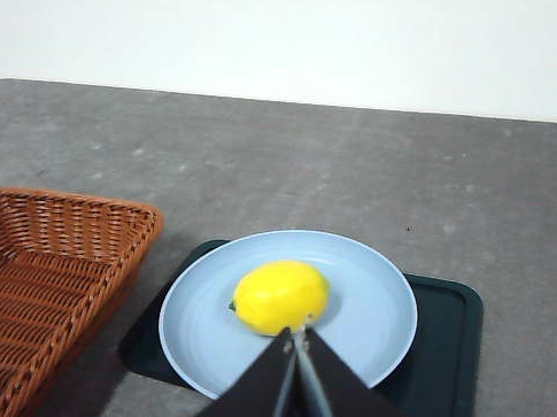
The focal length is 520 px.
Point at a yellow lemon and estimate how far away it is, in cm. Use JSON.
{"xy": [279, 294], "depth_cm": 37.7}
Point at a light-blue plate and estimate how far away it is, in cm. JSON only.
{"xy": [380, 299], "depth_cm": 42.5}
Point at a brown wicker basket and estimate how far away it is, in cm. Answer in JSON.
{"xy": [23, 276], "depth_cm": 47.6}
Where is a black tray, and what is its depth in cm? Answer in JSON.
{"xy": [443, 346], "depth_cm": 39.8}
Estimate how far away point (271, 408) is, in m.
0.089
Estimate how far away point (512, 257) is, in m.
0.484
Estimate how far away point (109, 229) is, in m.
0.477
